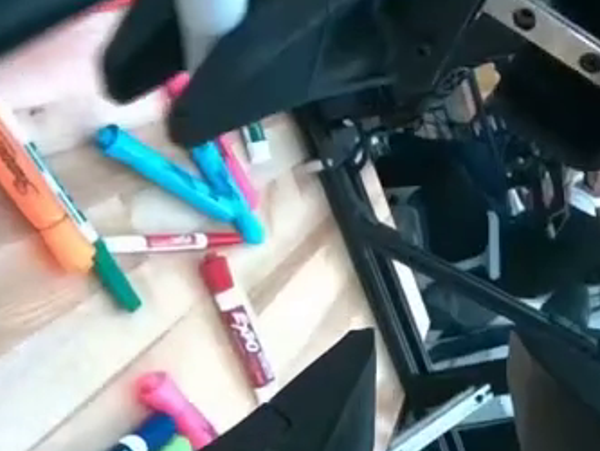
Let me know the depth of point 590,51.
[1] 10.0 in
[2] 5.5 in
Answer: [2]
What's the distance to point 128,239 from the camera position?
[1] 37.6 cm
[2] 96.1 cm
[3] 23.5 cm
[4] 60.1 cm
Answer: [1]
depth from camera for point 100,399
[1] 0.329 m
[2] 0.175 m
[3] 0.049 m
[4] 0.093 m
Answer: [1]
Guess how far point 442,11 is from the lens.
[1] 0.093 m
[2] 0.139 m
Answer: [2]
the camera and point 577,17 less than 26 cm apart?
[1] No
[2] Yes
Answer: [2]
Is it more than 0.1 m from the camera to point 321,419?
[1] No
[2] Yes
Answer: [1]
